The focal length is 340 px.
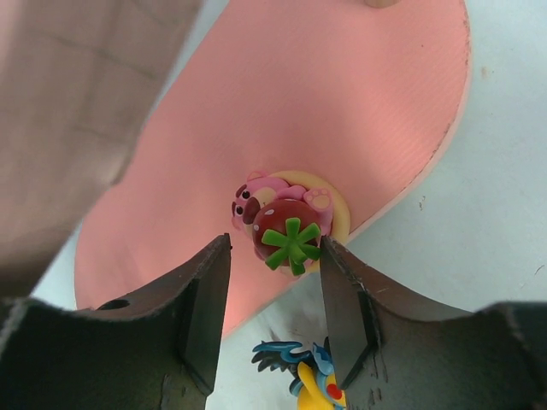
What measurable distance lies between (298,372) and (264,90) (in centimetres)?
17.2

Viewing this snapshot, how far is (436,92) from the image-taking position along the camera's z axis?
0.159m

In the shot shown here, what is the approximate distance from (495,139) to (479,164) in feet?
0.047

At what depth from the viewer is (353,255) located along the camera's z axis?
0.118m

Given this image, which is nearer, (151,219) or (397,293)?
(397,293)

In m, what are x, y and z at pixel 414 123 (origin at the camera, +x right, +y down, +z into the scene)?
(0.067, -0.042, 0.164)

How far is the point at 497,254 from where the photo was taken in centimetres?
16.8

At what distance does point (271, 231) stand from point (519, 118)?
0.136 metres

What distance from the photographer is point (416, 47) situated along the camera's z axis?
164 mm

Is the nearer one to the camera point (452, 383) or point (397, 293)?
point (452, 383)

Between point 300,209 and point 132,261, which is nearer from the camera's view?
point 300,209

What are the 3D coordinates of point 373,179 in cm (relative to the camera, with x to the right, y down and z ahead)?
(5.0, -1.5, 17.4)

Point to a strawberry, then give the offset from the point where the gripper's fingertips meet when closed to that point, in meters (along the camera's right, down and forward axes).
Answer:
(285,224), offset (0.005, -0.010, -0.002)

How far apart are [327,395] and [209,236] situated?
12.4 centimetres

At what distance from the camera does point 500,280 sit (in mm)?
167

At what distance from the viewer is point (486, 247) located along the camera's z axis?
17.0 centimetres

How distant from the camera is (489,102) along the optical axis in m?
0.171

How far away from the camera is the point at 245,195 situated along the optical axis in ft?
0.570
